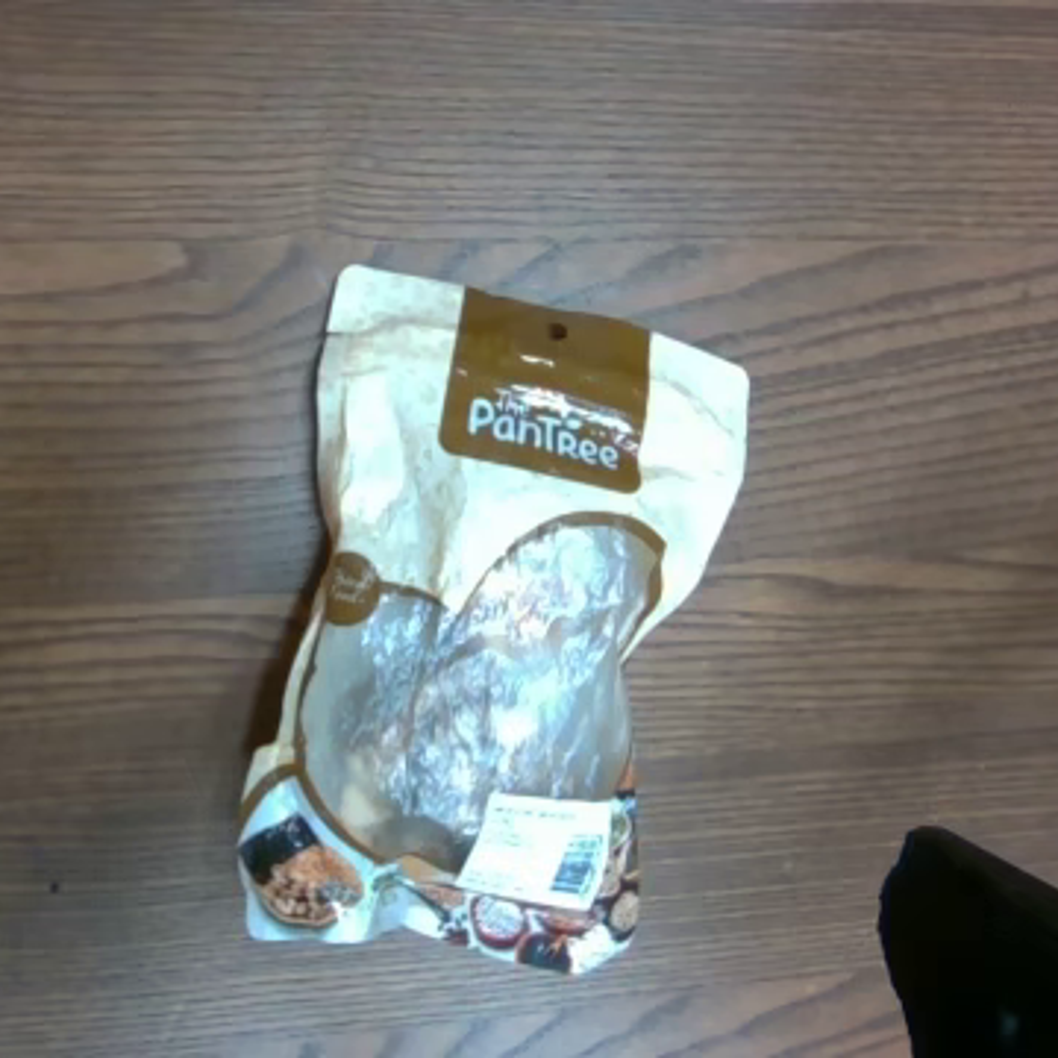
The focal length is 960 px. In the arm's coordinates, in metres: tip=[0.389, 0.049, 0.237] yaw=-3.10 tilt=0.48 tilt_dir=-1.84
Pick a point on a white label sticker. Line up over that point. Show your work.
White label sticker: pixel (542, 850)
Where the gripper would land: (319, 633)
Gap right in the picture ~ 0.072 m
Gap up in the picture ~ -0.070 m
Picture right, in the arm's axes = (cos(yaw), sin(yaw)) = (cos(-3.10), sin(-3.10)) = (-0.999, -0.042)
Picture up, in the arm's axes = (-sin(yaw), cos(yaw)) = (0.042, -0.999)
Move = gap right * picture right + gap up * picture up = 0.072 * (-0.999, -0.042) + (-0.070) * (0.042, -0.999) = (-0.075, 0.067) m
Target = tip + move = (0.389, 0.049) + (-0.075, 0.067) = (0.314, 0.116) m
Distance to move = sqrt((-0.075)**2 + 0.067**2) = 0.101 m
Lined up before moving (within 0.02 m)? 0.101 >= 0.02, so no
